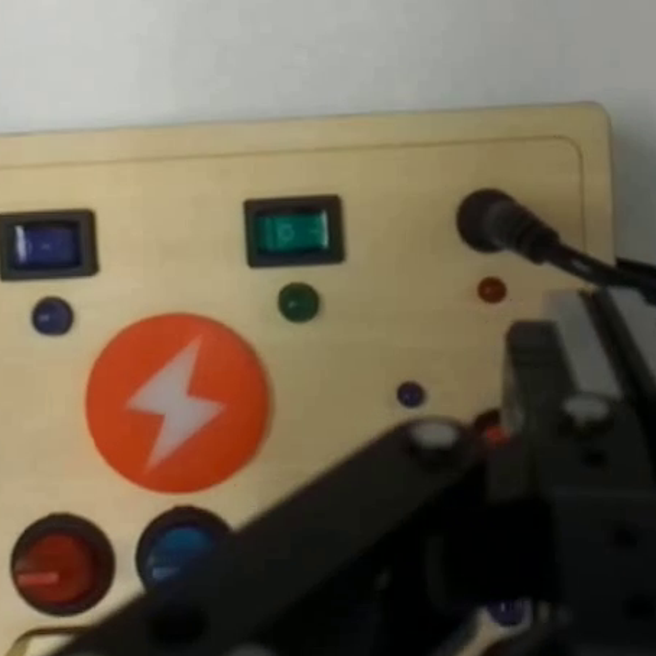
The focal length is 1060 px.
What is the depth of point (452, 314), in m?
0.238
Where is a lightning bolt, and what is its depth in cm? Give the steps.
Location: (159, 398)
Edges: (150, 377), (198, 431)
Apparent size = √((198 − 150)² + (431 − 377)²) = 72 px
True size ≈ 1.6 cm
Distance from the camera = focal length × true size ÷ apparent size = 1060 × 1.6 ÷ 72 = 23.6 cm
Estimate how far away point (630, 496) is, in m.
0.105
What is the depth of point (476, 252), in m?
0.236
